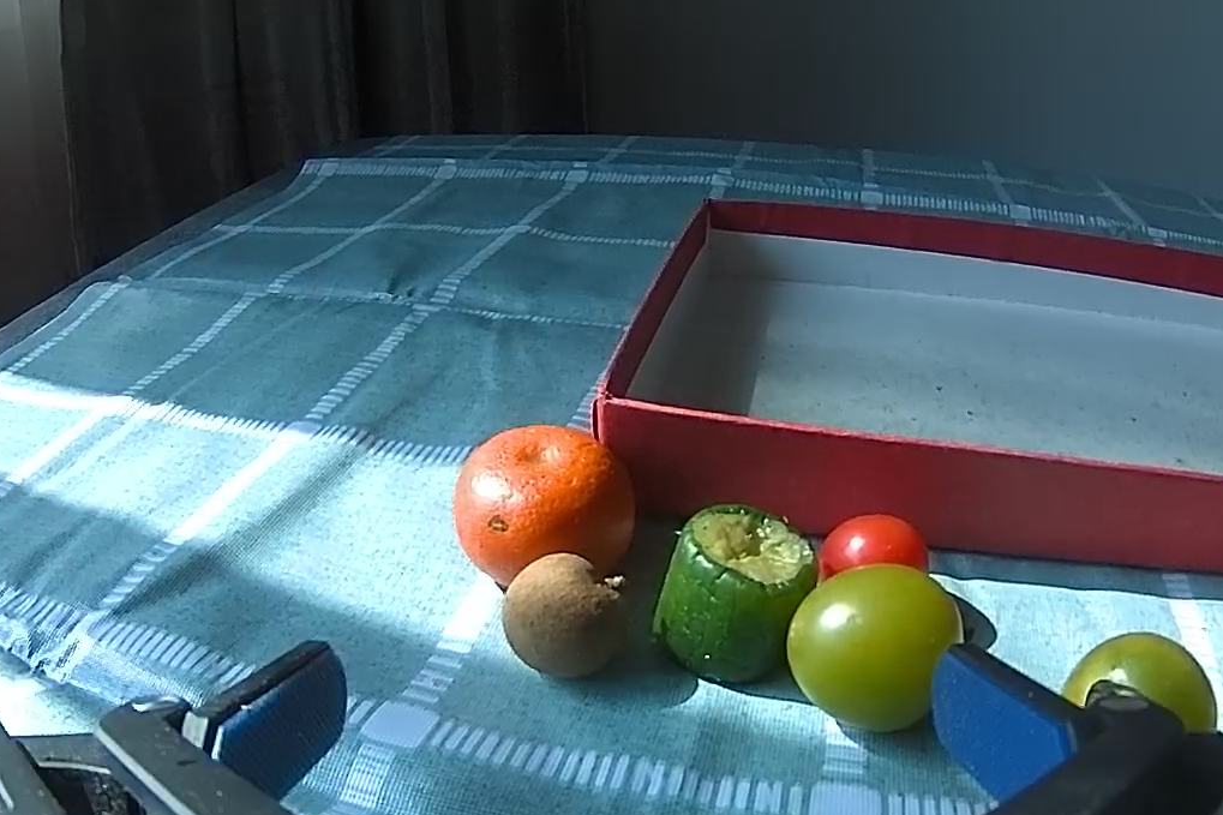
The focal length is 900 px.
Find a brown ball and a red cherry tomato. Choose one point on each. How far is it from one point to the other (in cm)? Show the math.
Brown ball: at (559, 615), depth ~ 18.3 cm
Red cherry tomato: at (867, 539), depth ~ 19.7 cm
Gap in the image plane ~ 6.9 cm
Depth gap = 19.7 - 18.3 = 1.4 cm
Total distance = sqrt(gap in the image plane**2 + depth gap**2) = sqrt(6.9**2 + 1.4**2) = 7.0 cm
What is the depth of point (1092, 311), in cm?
36.3
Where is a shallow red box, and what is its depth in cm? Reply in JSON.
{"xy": [1033, 393], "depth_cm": 30.1}
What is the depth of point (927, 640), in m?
0.165
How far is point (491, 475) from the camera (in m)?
0.209
